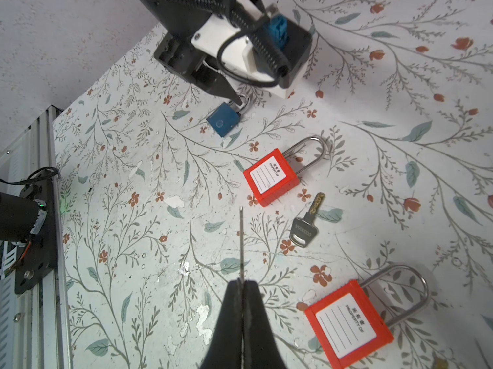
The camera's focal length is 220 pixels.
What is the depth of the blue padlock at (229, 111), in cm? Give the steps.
True size ≈ 3.6 cm
Edge pixels: (221, 103), (239, 122)
Size in the image = √((239 − 221)² + (122 − 103)²) = 26 px
Distance from the camera = focal length × true size / size in the image = 220 × 3.6 / 26 = 30.5 cm
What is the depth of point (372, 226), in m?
0.189
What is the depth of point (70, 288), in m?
0.292
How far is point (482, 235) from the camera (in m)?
0.161
